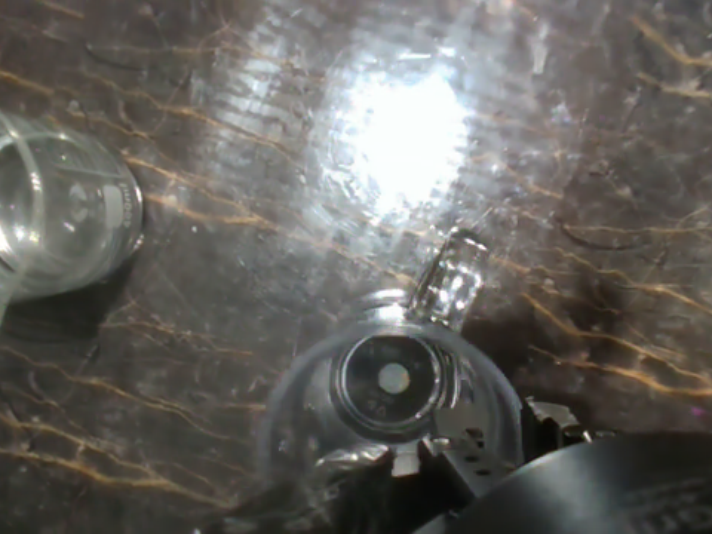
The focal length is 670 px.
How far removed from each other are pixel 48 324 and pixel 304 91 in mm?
179

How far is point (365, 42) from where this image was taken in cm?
33.9

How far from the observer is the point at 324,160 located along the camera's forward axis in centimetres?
34.5

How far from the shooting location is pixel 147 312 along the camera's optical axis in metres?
0.354

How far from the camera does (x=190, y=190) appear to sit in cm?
34.9

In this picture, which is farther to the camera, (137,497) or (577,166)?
(137,497)

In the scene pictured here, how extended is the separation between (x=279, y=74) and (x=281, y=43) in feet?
0.050

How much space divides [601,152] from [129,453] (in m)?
0.291

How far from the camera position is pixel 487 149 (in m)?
0.341

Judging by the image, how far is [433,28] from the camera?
33.7 centimetres

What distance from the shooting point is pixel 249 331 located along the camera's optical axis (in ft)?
1.158

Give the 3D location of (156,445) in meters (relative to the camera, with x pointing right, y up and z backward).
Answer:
(-0.105, -0.094, -0.360)

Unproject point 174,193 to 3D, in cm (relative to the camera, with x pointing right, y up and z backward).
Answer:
(-9.3, 3.8, -34.9)

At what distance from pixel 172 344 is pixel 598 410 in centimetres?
22.6

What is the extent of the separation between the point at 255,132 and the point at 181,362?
4.94 inches

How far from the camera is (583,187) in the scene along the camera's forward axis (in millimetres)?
340

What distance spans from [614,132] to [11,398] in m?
0.341

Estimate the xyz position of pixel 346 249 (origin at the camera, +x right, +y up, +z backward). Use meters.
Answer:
(-0.005, 0.009, -0.348)

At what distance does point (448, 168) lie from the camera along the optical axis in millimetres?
342

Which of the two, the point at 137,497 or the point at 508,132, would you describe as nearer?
the point at 508,132

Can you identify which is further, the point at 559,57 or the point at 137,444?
the point at 137,444
